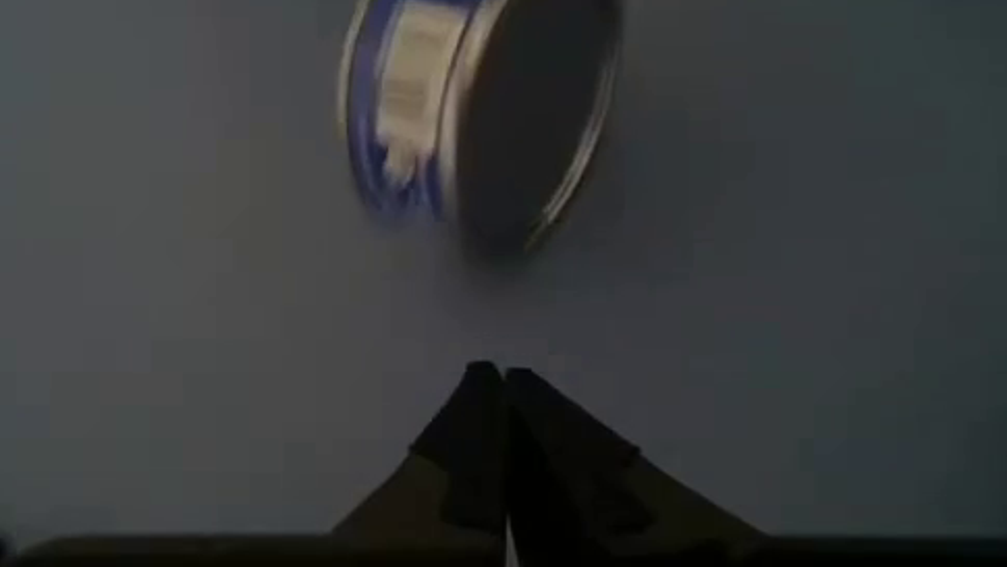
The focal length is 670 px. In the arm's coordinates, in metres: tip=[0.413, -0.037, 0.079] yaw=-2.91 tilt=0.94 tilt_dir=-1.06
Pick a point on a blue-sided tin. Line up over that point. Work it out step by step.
Blue-sided tin: at (482, 38)
Going straight down, the gripper lands at: (599, 503)
Gap right in the image ≈ -0.001 m
Gap up in the image ≈ 0.078 m
Image right, in the arm's axes = (cos(yaw), sin(yaw)) = (cos(-2.91), sin(-2.91)) = (-0.973, -0.230)
Image up, in the arm's axes = (-sin(yaw), cos(yaw)) = (0.230, -0.973)
Move = gap right * image right + gap up * image up = -0.001 * (-0.973, -0.230) + 0.078 * (0.230, -0.973) = (0.019, -0.076) m
Target = tip + move = (0.413, -0.037) + (0.019, -0.076) = (0.432, -0.113) m
Length of the move = sqrt(0.019^2 + (-0.076)^2) = 0.078 m
Lined up before moving (within 0.02 m)? 0.078 >= 0.02, so no
